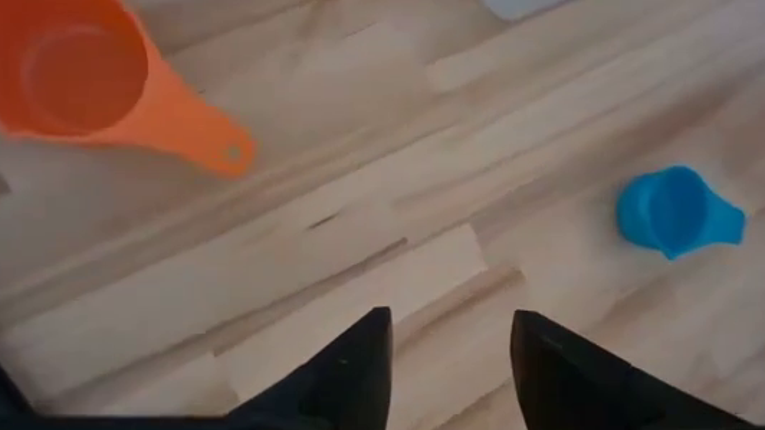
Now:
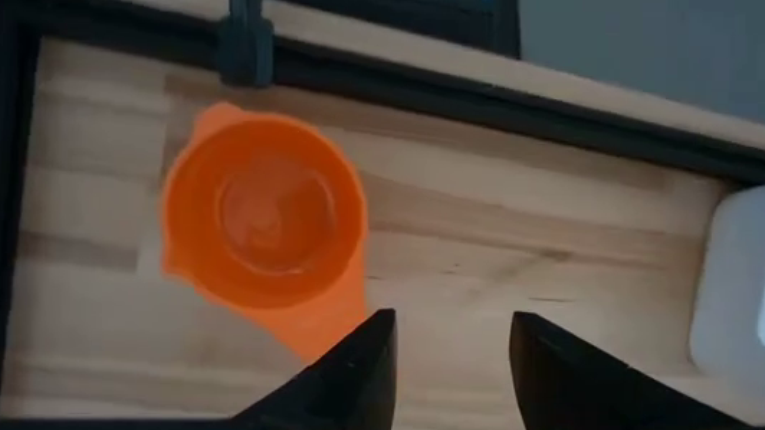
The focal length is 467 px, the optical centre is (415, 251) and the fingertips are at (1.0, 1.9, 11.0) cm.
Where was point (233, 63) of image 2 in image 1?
out of view
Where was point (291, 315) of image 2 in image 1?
[133, 122]
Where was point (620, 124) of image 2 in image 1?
out of view
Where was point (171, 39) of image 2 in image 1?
out of view
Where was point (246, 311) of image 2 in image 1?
[92, 137]
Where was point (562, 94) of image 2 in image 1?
out of view
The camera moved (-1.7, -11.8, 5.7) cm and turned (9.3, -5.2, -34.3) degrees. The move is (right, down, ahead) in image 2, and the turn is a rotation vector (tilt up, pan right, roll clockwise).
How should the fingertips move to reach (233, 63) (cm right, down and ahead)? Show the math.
Match in image 1: out of view, so can't triangulate
Depth by eye ≈ 20.9 cm
Right of the camera = (x - centre x) × depth / focal length = (233 - 415) × 20.9 / 467 = -8.1 cm
Down from the camera = (y - centre y) × depth / focal length = (63 - 251) × 20.9 / 467 = -8.4 cm
From the fingertips = (right, down, depth) - fingertips = (-8.1, -8.4, 20.9) - (1.0, 1.9, 11.0) = (-9.1, -10.3, 9.9) cm
Between the fingers? no
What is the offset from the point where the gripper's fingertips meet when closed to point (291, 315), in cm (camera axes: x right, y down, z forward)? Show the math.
Match in image 1: (133, 122)
Lens distortion: small
With the camera's turn undone = (133, 122) rotated by (-9.3, 5.2, 34.3) degrees = (286, 89)
Shift in y = 89 - 315 = -226 px
Pixels from centre = 89 - 251 = -162 px
Depth = (focal length × move down - pixels from centre × move ahead) / shift = (467 × (-11.8) - (-162) × 5.7) / (-226) = (-5510.6 - (-923.4)) / (-226) = -4587.2 / (-226) = 20.3 cm
Right of the camera = (x - centre x) × depth / focal length = (291 - 415) × 20.3 / 467 = -5.4 cm
Down from the camera = (y - centre y) × depth / focal length = (315 - 251) × 20.3 / 467 = 2.8 cm
From the fingertips = (right, down, depth) - fingertips = (-5.4, 2.8, 20.3) - (1.0, 1.9, 11.0) = (-6.4, 0.9, 9.3) cm
Between the fingers? no
